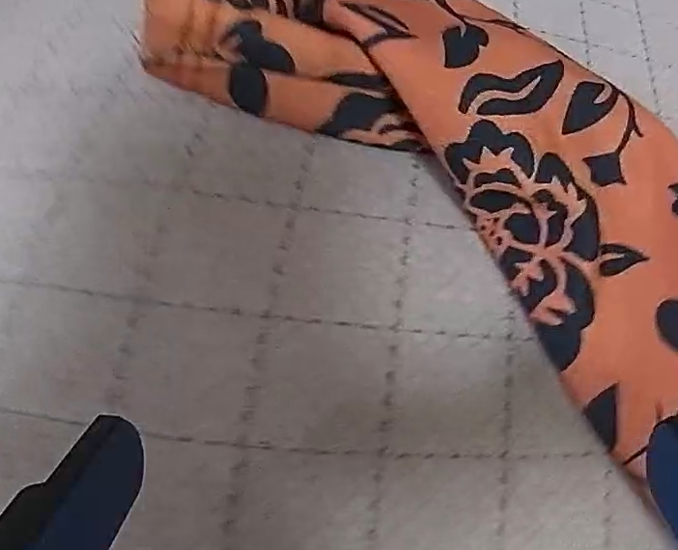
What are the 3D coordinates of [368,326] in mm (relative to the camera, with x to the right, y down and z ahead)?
(8, 14, 158)

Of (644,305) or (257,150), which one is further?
(257,150)

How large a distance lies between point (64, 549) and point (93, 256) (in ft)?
0.310

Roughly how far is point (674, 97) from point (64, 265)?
0.247 meters

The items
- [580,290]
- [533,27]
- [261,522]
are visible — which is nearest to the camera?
[261,522]

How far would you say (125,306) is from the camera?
151mm

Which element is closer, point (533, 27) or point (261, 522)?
point (261, 522)

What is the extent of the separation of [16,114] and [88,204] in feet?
0.161

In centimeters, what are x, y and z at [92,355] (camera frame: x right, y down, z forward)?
(-6.4, 2.1, 14.3)

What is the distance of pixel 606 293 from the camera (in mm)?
155

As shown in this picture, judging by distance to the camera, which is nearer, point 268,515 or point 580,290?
point 268,515

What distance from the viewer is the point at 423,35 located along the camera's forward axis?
16.2 cm

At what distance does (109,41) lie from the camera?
0.191m

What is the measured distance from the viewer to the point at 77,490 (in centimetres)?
8.5

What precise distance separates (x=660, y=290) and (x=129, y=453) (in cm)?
14.3

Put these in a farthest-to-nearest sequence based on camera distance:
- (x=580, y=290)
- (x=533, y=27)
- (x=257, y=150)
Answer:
(x=533, y=27)
(x=257, y=150)
(x=580, y=290)

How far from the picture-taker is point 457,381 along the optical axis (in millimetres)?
155

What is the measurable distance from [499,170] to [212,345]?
0.295 feet

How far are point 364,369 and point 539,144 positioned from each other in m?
0.080

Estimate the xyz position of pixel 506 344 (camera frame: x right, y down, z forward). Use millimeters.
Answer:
(47, 20, 162)

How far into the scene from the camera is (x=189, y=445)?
138 mm

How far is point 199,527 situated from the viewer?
0.130 meters

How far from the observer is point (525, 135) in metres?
0.157
